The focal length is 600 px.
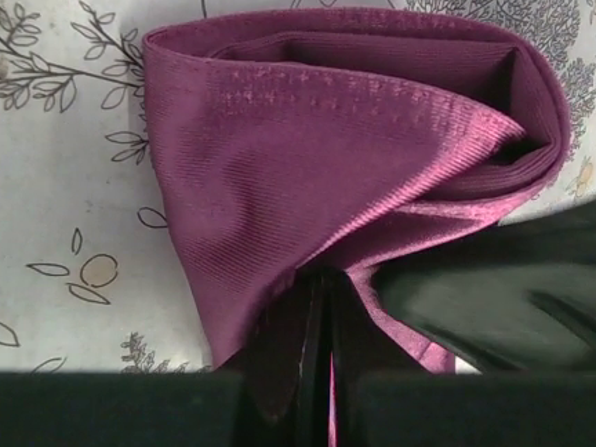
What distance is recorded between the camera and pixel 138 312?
0.13 metres

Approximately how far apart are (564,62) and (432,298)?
114mm

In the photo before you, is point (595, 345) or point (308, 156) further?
point (595, 345)

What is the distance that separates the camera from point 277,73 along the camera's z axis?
0.10 meters

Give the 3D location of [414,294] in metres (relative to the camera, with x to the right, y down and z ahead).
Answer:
(0.027, 0.016, 0.134)

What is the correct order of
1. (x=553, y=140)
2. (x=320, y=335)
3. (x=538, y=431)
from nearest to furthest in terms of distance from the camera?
(x=538, y=431) < (x=320, y=335) < (x=553, y=140)

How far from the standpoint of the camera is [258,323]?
4.86 inches

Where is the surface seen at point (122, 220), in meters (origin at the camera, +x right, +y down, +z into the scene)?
(-0.033, -0.001, 0.115)

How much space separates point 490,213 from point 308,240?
39 millimetres

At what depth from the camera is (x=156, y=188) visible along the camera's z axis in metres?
0.12

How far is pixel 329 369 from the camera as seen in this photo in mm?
92

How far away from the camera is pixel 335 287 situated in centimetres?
12.7

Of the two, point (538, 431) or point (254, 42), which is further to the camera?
point (254, 42)

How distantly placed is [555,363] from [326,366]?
0.08 meters

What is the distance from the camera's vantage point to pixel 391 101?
10.6 centimetres

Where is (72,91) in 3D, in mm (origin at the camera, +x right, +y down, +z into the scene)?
(-37, -22, 99)

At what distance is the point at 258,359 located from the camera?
9.0cm

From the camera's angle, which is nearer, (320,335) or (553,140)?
(320,335)

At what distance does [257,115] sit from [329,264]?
36 mm

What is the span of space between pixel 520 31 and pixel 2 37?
0.465 feet

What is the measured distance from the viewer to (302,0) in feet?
0.39

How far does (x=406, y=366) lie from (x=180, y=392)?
5.7 cm

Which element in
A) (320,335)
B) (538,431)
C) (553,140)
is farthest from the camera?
(553,140)
